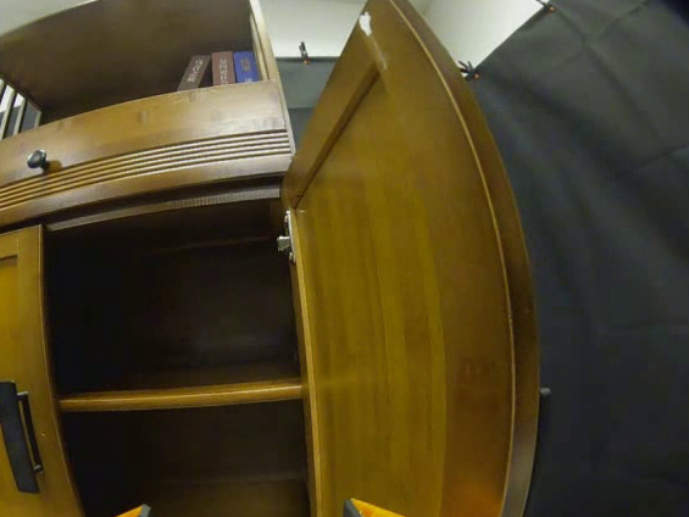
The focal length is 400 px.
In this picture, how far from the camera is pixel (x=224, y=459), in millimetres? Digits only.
643
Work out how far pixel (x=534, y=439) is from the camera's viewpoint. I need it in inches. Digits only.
3.4
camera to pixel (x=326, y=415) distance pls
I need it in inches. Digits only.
11.2
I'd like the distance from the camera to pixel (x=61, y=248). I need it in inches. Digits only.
14.3
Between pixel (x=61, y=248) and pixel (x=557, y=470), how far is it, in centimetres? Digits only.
123.6
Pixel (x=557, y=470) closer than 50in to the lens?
Yes.
